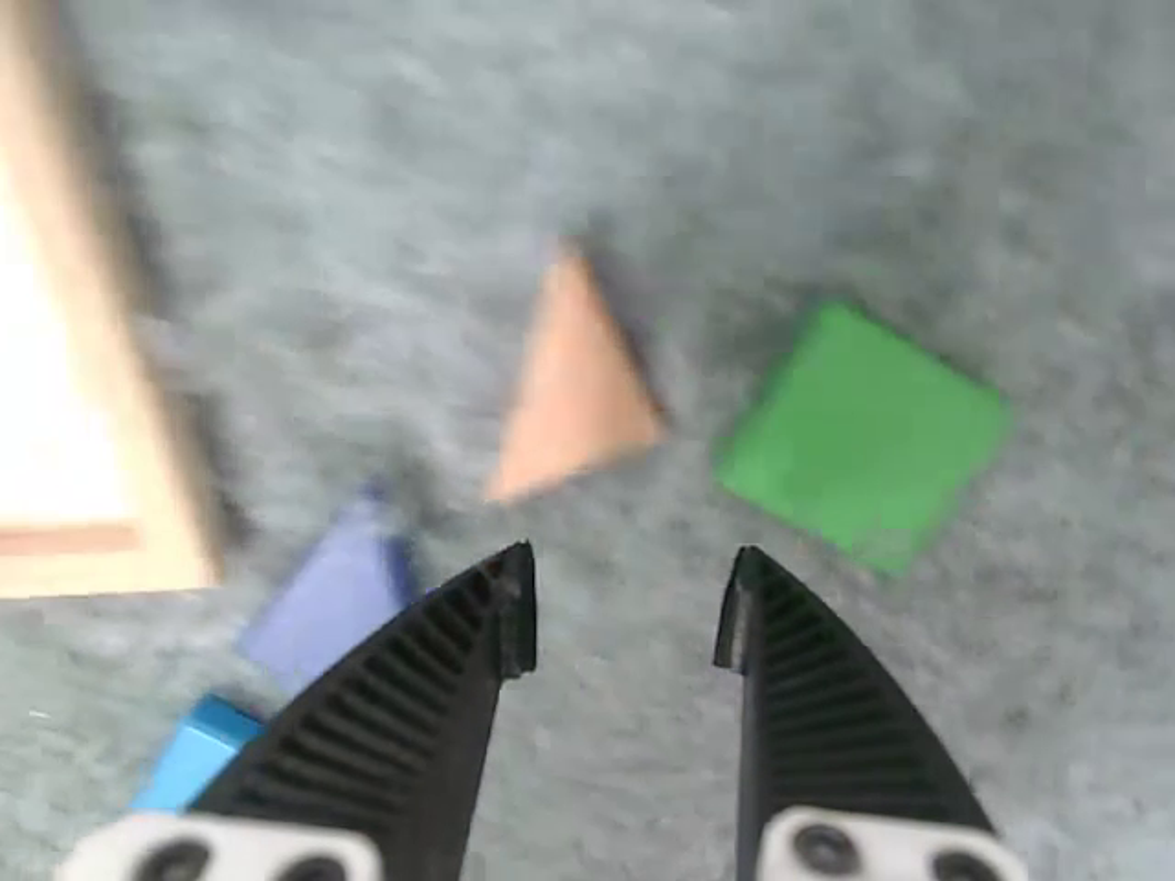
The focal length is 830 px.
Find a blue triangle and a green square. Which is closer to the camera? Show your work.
Blue triangle: pixel (191, 755), depth ~ 17.2 cm
Green square: pixel (861, 432), depth ~ 13.3 cm
Compare the depths: 13.3 < 17.2
Closer: green square
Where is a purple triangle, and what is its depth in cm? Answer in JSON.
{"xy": [335, 595], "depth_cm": 15.6}
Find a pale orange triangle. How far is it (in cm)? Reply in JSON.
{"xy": [571, 382], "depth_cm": 13.6}
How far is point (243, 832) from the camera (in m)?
0.073
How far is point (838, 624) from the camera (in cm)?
10.6
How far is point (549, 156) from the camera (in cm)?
12.6
